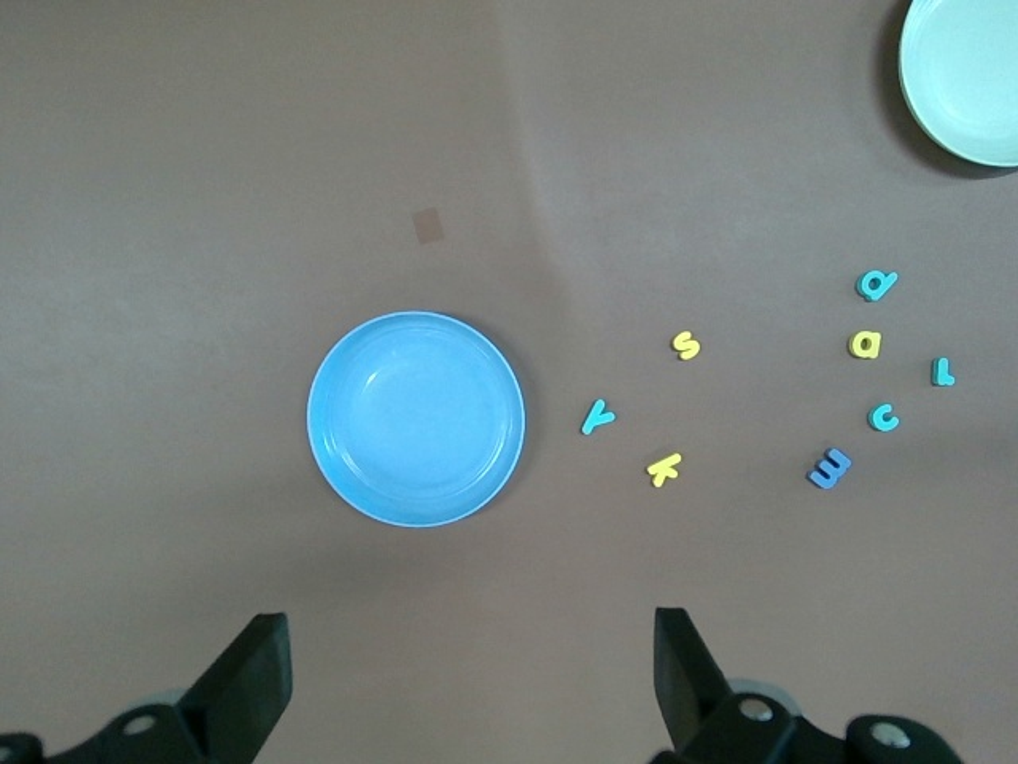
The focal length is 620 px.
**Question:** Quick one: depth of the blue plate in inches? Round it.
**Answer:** 23

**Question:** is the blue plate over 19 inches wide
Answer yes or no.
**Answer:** No

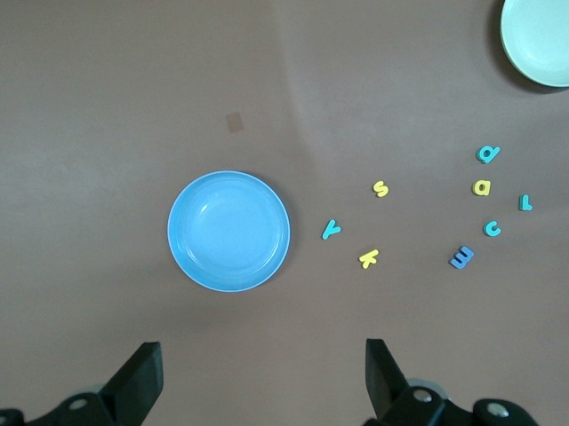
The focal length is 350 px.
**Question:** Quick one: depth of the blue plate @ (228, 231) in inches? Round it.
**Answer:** 23

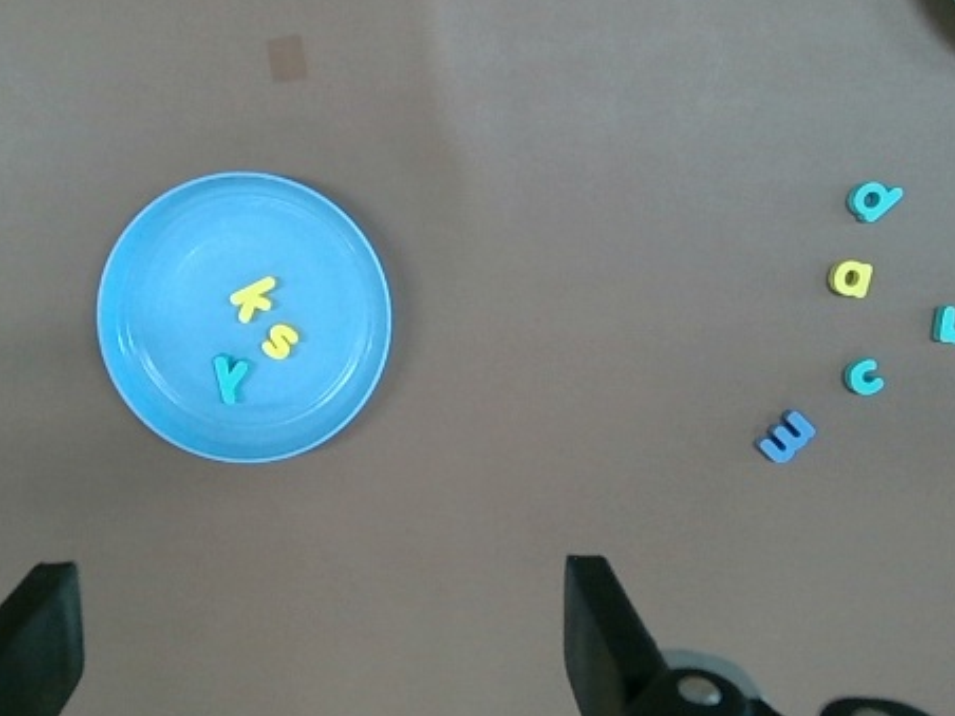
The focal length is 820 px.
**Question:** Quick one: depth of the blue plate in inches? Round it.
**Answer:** 23

